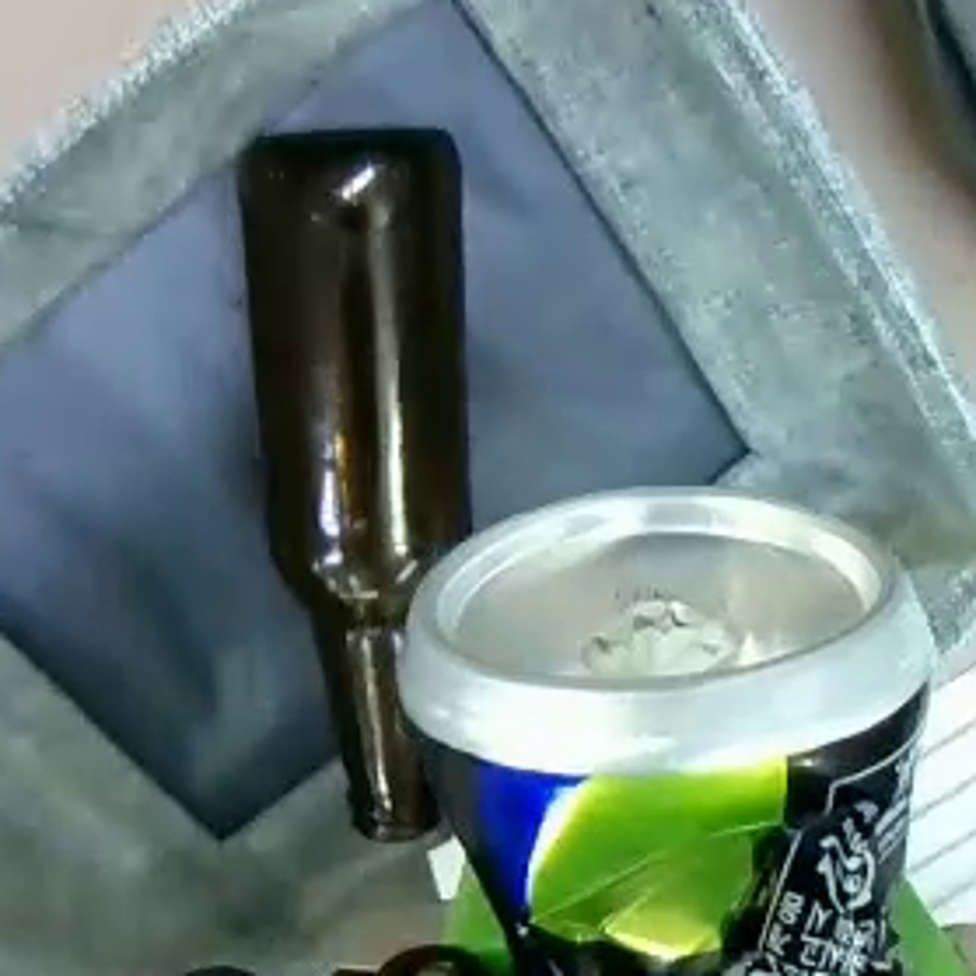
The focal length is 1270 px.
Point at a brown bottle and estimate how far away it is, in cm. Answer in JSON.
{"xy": [355, 208], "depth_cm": 28.1}
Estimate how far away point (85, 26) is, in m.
0.30
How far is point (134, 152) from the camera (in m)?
0.26
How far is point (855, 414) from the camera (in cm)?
34.9
